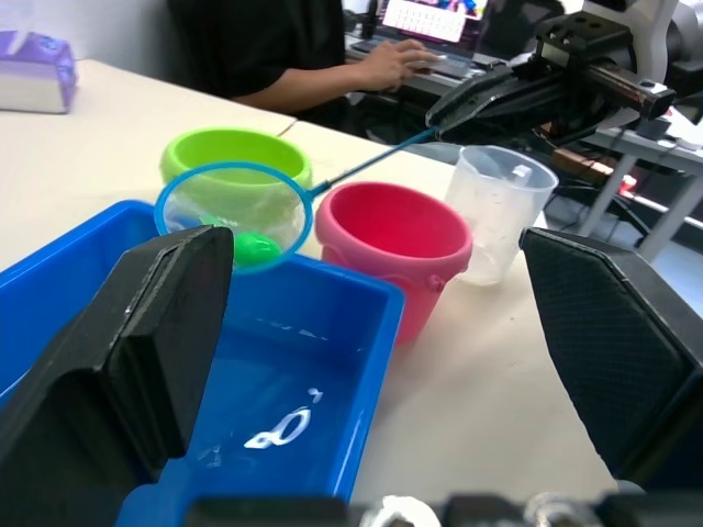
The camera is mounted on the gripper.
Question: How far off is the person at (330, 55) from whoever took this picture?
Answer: roughly 94.8 centimeters

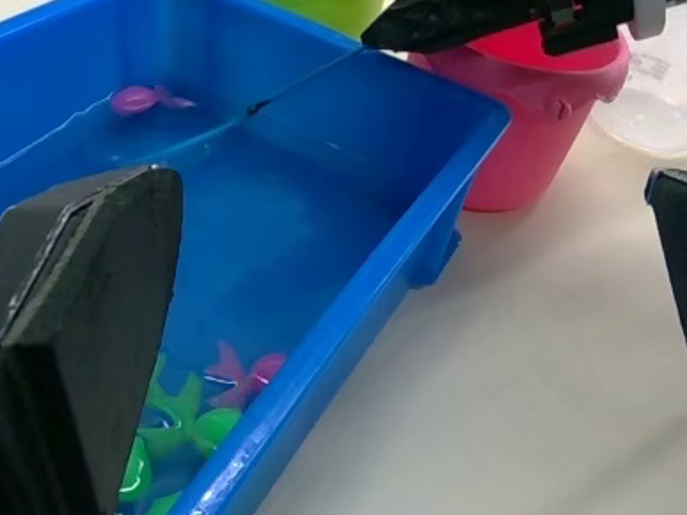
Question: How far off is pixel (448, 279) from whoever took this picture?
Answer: roughly 31.9 centimeters

